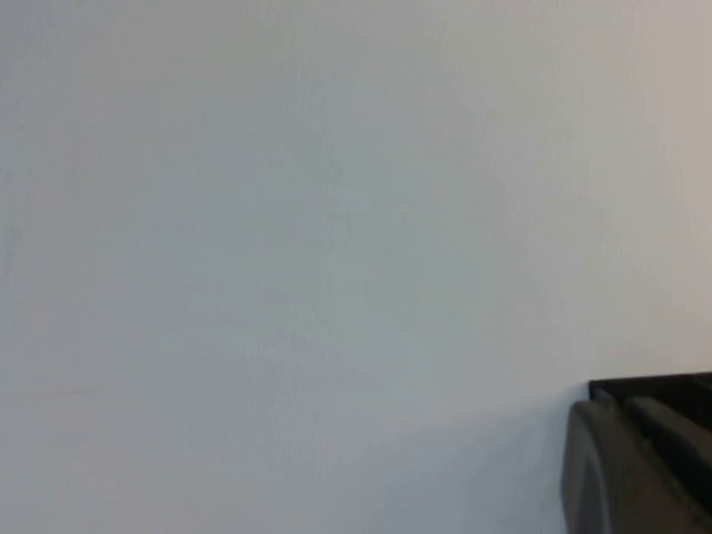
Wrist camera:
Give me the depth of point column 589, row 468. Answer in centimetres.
~9.8 cm
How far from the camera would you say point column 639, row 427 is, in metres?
~0.099 m
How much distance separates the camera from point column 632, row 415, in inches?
~4.0 in
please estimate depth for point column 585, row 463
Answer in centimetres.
~10.0 cm
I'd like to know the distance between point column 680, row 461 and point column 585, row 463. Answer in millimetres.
~14 mm
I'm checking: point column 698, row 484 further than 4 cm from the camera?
yep
